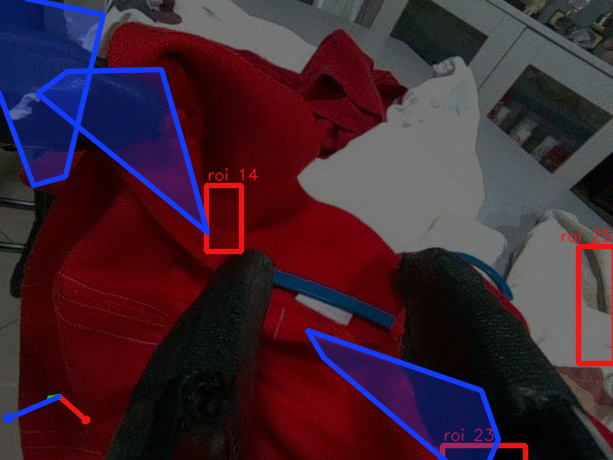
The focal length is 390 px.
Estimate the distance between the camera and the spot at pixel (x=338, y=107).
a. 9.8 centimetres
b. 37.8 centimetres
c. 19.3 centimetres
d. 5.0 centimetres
b. 37.8 centimetres
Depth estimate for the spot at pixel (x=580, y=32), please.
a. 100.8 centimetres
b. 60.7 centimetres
a. 100.8 centimetres
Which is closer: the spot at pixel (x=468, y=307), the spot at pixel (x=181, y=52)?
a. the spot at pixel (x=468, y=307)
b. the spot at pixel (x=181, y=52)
a. the spot at pixel (x=468, y=307)
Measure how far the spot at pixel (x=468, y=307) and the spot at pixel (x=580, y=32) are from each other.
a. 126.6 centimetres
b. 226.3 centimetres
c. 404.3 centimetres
a. 126.6 centimetres
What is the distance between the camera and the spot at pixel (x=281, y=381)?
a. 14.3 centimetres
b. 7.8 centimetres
a. 14.3 centimetres
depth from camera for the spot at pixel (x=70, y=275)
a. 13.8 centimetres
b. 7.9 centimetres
a. 13.8 centimetres
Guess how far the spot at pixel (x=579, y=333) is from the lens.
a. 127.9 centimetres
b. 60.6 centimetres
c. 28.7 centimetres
c. 28.7 centimetres
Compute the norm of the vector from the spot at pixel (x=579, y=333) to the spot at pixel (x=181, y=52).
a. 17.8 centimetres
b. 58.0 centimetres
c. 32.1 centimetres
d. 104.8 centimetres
c. 32.1 centimetres
